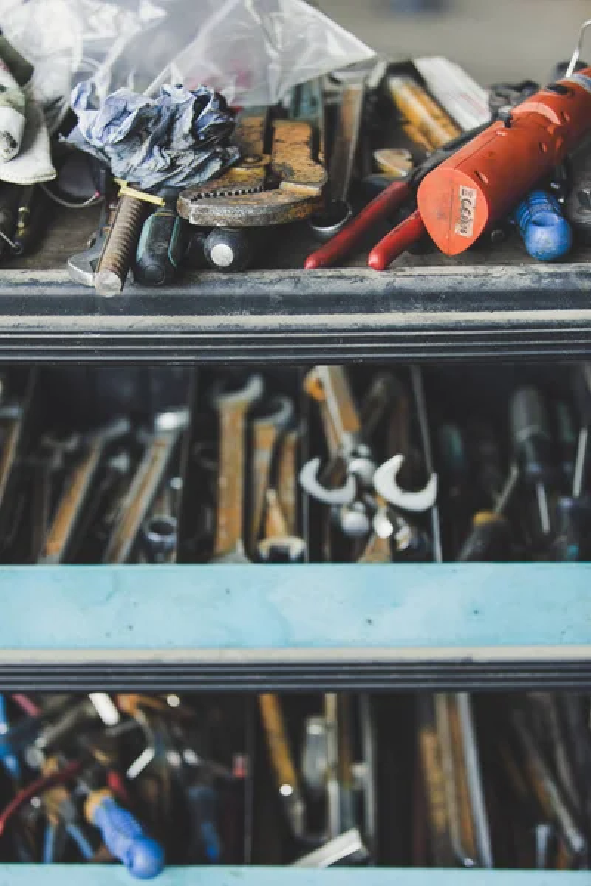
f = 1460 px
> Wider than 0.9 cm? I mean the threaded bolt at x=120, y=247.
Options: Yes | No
Yes
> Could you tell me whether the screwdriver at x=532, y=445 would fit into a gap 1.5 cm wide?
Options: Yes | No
No
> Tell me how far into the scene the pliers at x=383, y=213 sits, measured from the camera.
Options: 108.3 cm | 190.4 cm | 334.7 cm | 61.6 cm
108.3 cm
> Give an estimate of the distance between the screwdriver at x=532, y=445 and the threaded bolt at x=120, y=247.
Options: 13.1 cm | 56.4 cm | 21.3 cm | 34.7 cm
56.4 cm
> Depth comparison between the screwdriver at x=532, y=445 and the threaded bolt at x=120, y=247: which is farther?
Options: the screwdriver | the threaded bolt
the screwdriver
